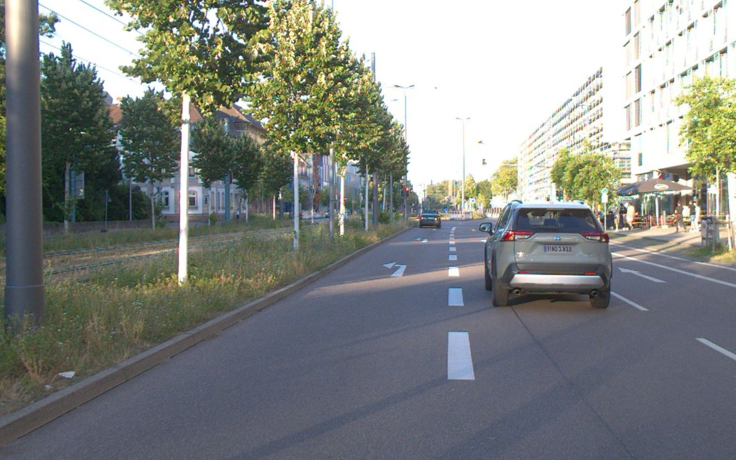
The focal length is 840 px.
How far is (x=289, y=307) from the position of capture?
12947 mm

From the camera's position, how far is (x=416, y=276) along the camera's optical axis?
18.8 m

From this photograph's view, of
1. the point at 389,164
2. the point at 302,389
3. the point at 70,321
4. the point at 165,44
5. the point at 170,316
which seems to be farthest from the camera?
the point at 389,164

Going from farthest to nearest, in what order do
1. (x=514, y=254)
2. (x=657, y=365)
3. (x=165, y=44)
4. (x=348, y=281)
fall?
(x=348, y=281)
(x=165, y=44)
(x=514, y=254)
(x=657, y=365)

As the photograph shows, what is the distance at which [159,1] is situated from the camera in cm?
1299

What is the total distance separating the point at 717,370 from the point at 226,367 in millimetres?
4730

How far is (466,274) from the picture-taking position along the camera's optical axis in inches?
761

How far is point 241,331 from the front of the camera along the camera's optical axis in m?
10.4

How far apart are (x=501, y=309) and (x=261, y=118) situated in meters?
12.1

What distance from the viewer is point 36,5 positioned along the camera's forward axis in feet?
27.3

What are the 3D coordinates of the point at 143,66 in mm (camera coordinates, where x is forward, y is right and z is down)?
(13243, -3511, -2435)

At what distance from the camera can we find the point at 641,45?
7765cm

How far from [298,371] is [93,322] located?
7.37 ft

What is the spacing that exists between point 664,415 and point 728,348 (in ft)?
11.8

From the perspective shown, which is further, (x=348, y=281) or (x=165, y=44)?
(x=348, y=281)

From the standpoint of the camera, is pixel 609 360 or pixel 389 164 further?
pixel 389 164

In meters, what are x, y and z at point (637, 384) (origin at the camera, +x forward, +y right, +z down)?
(7.34, 2.38, 1.30)

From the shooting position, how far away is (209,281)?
13.4 m

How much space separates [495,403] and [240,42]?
8.88m

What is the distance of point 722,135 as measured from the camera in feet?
94.3

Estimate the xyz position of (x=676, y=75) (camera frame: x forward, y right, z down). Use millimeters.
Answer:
(58637, 22018, -10484)

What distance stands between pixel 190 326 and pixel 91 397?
11.0 feet
